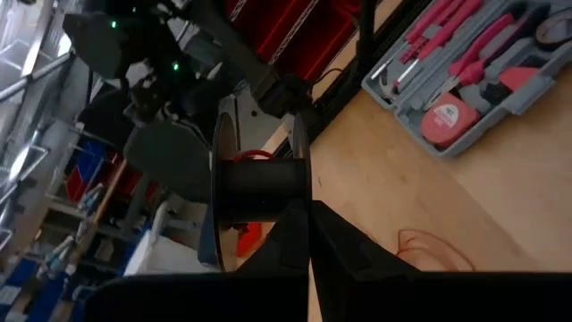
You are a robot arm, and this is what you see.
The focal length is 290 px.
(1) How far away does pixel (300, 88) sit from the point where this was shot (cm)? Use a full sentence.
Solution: The camera sees pixel (300, 88) at a depth of 55.2 cm.
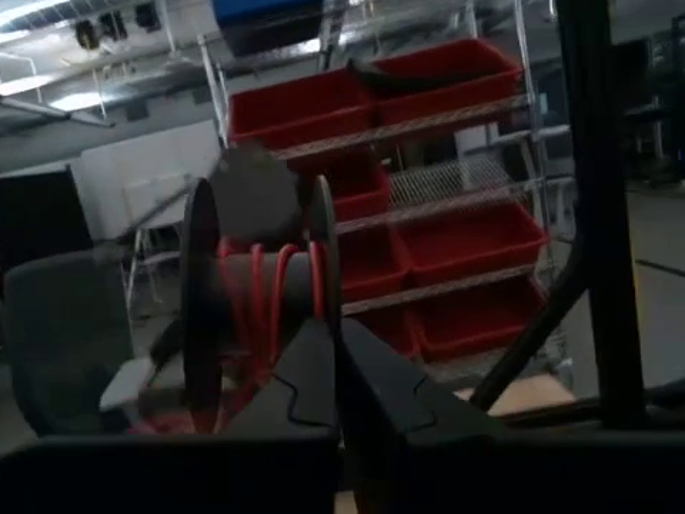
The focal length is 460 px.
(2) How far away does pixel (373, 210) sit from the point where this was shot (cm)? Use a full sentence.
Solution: The camera sees pixel (373, 210) at a depth of 195.3 cm.
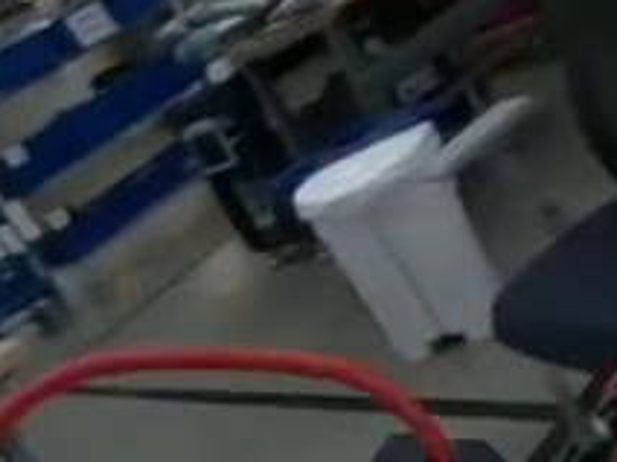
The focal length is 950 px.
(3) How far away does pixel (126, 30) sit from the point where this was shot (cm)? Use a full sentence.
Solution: The camera sees pixel (126, 30) at a depth of 551.1 cm.
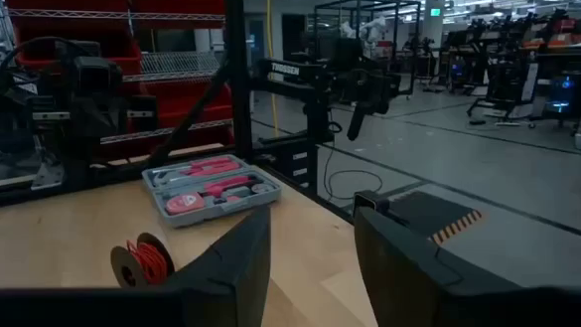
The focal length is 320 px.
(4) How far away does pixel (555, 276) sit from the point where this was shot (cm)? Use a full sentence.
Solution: The camera sees pixel (555, 276) at a depth of 152.7 cm.
